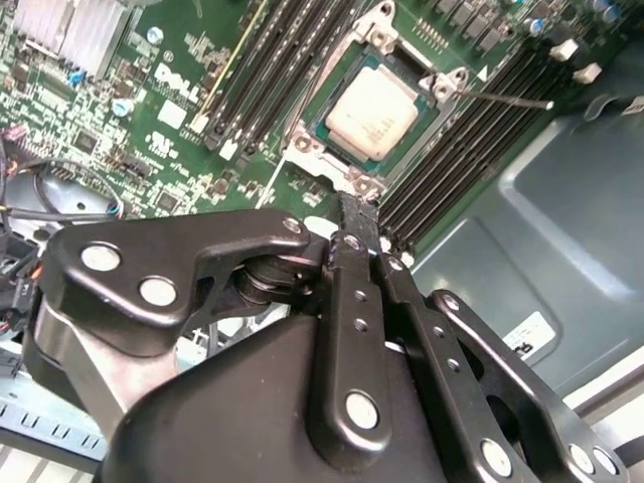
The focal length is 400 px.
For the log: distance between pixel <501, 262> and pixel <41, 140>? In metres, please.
Roughly 0.279 metres
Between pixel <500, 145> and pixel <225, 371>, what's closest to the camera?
Pixel <225, 371>
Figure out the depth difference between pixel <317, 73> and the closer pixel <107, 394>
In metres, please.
Roughly 0.158 metres
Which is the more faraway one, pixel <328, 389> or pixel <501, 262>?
Pixel <501, 262>
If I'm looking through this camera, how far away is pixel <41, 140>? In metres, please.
Roughly 0.240 metres
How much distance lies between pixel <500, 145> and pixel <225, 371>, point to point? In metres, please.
Roughly 0.230 metres
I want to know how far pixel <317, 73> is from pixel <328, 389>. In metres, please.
Roughly 0.195 metres
